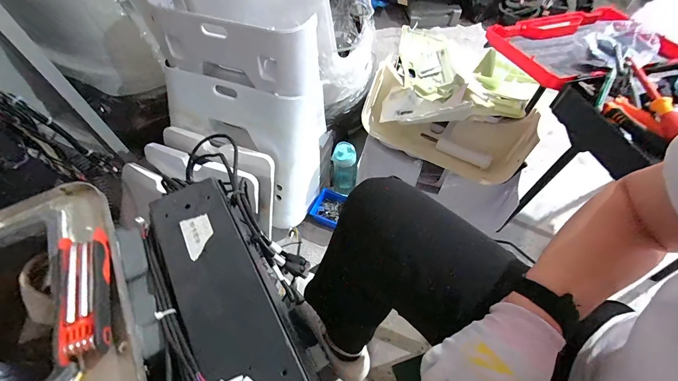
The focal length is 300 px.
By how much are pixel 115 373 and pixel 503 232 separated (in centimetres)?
107.2

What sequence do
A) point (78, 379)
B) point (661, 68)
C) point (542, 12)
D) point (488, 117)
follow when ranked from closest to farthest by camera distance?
point (78, 379) < point (661, 68) < point (488, 117) < point (542, 12)

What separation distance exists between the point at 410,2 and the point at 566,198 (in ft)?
4.049

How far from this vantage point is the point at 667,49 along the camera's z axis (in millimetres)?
673

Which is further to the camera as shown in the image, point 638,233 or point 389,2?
point 389,2

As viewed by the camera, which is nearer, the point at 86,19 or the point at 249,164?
the point at 249,164

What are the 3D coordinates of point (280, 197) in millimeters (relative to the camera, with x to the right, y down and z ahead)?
(-171, 19, 893)

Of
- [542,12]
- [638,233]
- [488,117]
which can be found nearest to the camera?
[638,233]

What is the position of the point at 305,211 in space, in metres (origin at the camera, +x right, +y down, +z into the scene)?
(-0.107, 0.067, 0.953)

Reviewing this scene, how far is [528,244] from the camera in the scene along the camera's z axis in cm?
100.5

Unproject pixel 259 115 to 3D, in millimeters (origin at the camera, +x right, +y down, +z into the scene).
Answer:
(-206, -195, 788)

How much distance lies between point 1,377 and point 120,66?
987mm

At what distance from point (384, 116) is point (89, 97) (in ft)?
3.179

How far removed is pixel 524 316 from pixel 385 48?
62.01 inches

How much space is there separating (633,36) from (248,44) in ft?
2.748

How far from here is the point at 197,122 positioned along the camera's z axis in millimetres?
879

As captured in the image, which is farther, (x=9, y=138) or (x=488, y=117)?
(x=488, y=117)

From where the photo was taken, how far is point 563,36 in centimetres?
78.0

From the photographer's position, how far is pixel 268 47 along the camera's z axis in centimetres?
67.5

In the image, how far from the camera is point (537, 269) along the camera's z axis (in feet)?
1.162

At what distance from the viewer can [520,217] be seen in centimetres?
100.9

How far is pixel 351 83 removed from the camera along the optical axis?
96.6cm

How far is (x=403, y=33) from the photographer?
3.530ft
